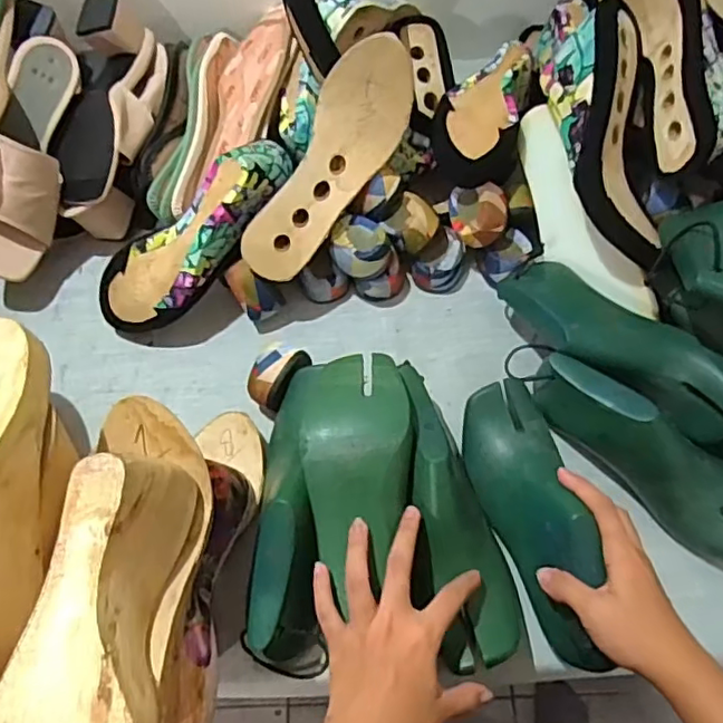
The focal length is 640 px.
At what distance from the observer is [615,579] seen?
43.0 centimetres

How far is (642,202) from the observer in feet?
1.951

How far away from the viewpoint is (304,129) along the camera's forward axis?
621 mm

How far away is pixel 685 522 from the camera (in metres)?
0.507

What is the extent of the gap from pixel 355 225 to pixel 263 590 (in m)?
0.338

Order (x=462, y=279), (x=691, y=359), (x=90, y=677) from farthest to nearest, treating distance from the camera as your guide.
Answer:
(x=462, y=279) > (x=691, y=359) > (x=90, y=677)

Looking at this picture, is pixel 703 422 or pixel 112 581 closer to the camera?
pixel 112 581

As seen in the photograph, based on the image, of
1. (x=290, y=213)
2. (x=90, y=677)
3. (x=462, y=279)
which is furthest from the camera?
(x=462, y=279)

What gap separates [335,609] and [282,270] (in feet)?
1.009

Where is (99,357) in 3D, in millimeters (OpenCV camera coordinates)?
(-264, -4, 647)

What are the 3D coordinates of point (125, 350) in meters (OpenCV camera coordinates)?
(-0.238, -0.011, 0.649)

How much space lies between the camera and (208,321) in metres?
0.656

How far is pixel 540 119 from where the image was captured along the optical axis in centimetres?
61.8

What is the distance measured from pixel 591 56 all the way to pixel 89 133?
0.489m

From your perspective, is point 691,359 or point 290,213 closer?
point 691,359

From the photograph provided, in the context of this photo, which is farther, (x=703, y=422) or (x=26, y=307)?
(x=26, y=307)

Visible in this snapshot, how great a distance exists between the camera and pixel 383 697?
386mm

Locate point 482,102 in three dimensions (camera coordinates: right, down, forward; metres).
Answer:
(0.118, -0.252, 0.625)

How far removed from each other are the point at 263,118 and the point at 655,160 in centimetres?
37.6

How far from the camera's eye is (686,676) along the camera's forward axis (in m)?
0.387

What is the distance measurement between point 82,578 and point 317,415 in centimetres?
19.9

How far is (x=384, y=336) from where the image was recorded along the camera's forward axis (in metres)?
0.635

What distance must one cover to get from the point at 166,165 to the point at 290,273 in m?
0.191
